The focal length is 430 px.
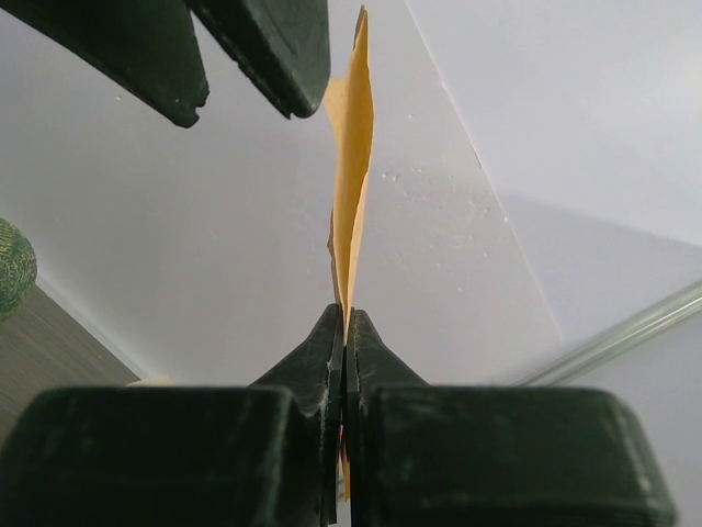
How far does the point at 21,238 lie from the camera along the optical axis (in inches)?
16.29

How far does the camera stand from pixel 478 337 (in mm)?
706

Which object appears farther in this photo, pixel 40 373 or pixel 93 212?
pixel 93 212

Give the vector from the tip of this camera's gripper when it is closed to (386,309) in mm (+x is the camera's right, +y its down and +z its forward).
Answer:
(55, 53, 515)

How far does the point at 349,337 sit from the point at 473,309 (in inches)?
23.86

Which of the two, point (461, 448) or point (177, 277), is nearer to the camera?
point (461, 448)

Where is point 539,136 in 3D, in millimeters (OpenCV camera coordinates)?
(252, -171, 578)

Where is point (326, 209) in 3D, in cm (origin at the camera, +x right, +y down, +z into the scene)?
(-3.6, -7.4, 59.0)

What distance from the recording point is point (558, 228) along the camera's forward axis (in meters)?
0.64

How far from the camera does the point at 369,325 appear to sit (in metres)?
0.12

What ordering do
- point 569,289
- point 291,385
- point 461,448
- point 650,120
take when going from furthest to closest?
point 569,289, point 650,120, point 291,385, point 461,448

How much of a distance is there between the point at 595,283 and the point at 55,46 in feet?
2.64

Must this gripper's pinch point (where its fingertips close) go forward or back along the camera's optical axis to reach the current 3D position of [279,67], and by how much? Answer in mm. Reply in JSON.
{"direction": "back", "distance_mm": 71}

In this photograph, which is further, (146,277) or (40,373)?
(146,277)

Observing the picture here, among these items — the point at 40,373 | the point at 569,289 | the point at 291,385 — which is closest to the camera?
the point at 291,385

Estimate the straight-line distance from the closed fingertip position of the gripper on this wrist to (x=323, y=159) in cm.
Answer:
44.1

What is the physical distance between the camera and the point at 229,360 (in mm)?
671

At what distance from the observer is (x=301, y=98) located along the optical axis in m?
0.09

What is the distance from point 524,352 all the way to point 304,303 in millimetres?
388

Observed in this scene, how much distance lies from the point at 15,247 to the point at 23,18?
41.3 centimetres

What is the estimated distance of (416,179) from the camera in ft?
1.91

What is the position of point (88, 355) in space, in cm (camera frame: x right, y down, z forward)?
(-34.9, 12.2, 56.2)

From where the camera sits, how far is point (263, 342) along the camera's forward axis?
665 millimetres

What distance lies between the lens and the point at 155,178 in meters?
0.55

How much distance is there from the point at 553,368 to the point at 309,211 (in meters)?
0.51

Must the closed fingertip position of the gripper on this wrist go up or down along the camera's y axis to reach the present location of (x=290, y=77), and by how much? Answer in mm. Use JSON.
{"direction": "up", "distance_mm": 53}

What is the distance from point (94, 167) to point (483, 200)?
51.3cm
